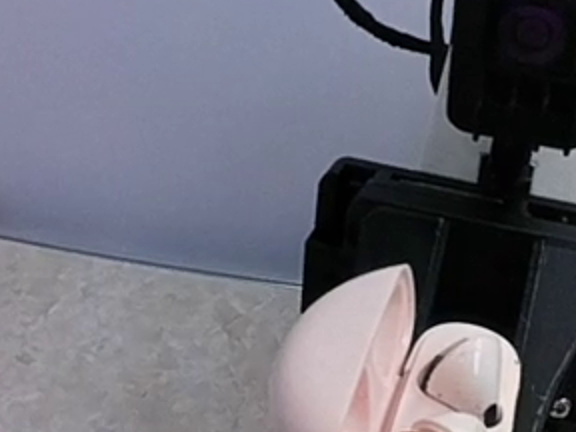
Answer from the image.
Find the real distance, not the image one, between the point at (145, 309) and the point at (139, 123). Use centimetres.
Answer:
20.8
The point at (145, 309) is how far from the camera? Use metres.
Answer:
0.715
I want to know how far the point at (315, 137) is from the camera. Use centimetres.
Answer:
73.6
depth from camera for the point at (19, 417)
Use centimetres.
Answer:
57.7
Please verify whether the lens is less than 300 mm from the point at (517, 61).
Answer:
yes
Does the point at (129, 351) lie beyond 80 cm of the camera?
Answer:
no
